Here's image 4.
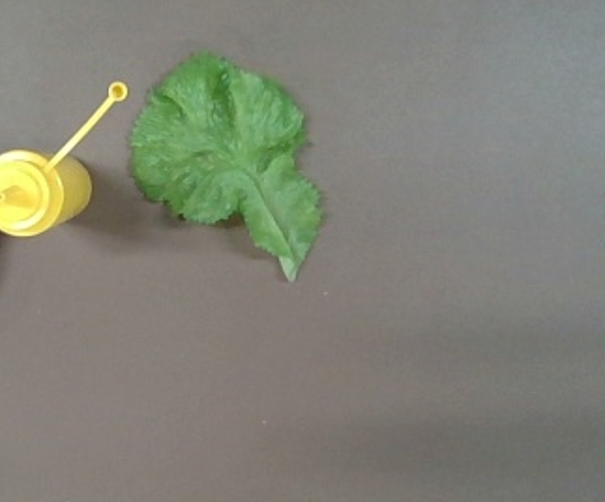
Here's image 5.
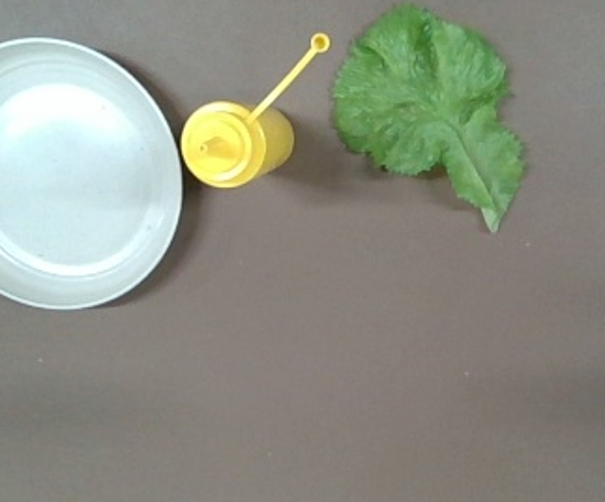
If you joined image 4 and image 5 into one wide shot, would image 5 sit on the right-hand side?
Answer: no
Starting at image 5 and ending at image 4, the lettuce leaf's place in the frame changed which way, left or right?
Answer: left
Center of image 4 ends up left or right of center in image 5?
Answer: right
